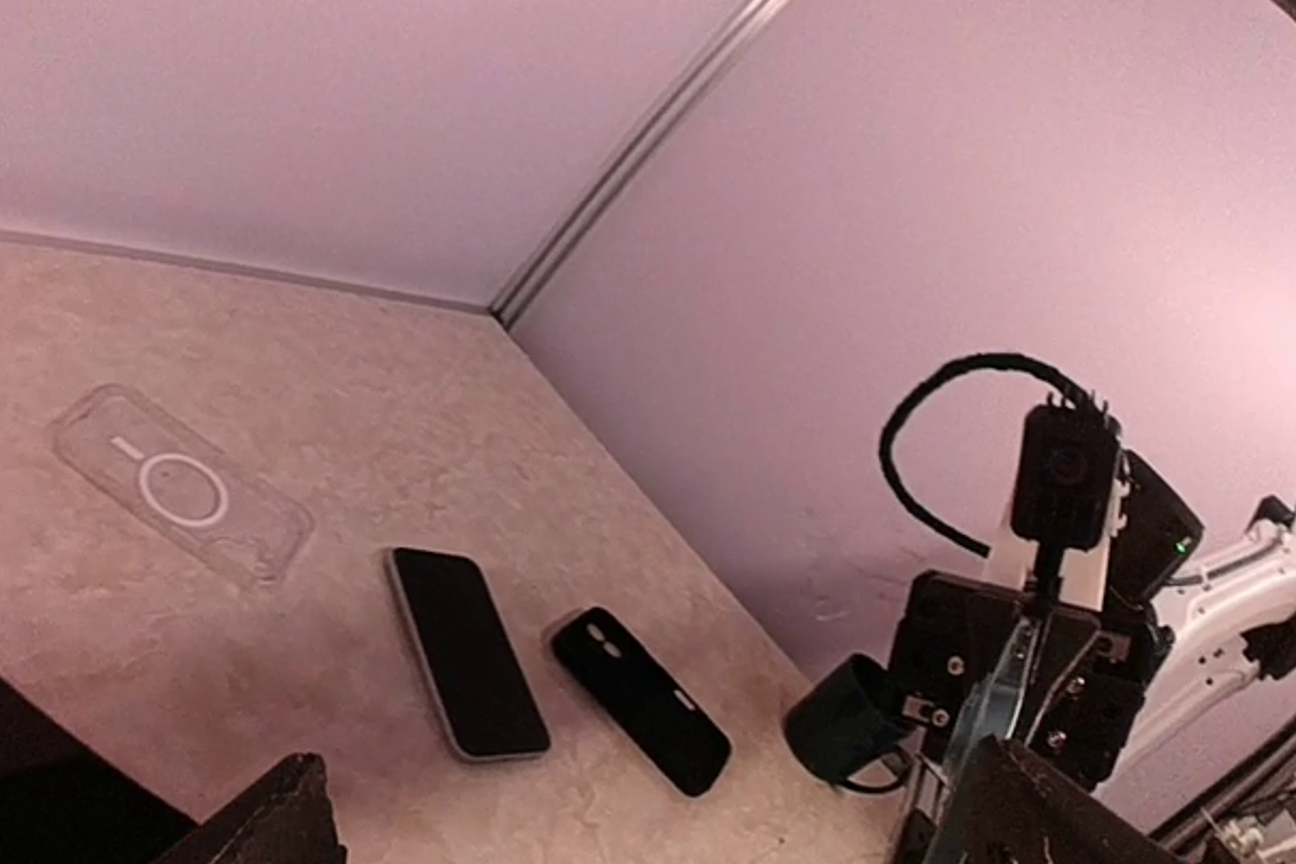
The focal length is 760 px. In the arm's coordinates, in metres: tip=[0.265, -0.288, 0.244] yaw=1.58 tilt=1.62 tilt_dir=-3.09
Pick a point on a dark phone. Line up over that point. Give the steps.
Dark phone: pixel (480, 689)
Spot straight below the gripper: below the image
Error right in the image: about 0.060 m
Error up in the image: about 0.252 m
Image right, in the arm's axes = (cos(yaw), sin(yaw)) = (cos(1.58), sin(1.58)) = (-0.009, 1.000)
Image up, in the arm's axes = (-sin(yaw), cos(yaw)) = (-1.000, -0.009)
Move = error right * image right + error up * image up = 0.060 * (-0.009, 1.000) + 0.252 * (-1.000, -0.009) = (-0.253, 0.058) m
New position = tip + move = (0.265, -0.288) + (-0.253, 0.058) = (0.012, -0.230) m
Distance to move = sqrt((-0.253)^2 + 0.058^2) = 0.260 m
Already lined up (within 0.02 m)? 0.260 >= 0.02, so no
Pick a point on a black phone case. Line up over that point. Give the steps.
Black phone case: pixel (593, 646)
Spot straight below the gripper: below the image
Error right in the image: about 0.134 m
Error up in the image: about 0.351 m
Image right, in the arm's axes = (cos(yaw), sin(yaw)) = (cos(1.58), sin(1.58)) = (-0.009, 1.000)
Image up, in the arm's axes = (-sin(yaw), cos(yaw)) = (-1.000, -0.009)
Move = error right * image right + error up * image up = 0.134 * (-0.009, 1.000) + 0.351 * (-1.000, -0.009) = (-0.352, 0.131) m
New position = tip + move = (0.265, -0.288) + (-0.352, 0.131) = (-0.087, -0.157) m
Distance to move = sqrt((-0.352)^2 + 0.131^2) = 0.376 m
Already lined up (within 0.02 m)? 0.376 >= 0.02, so no
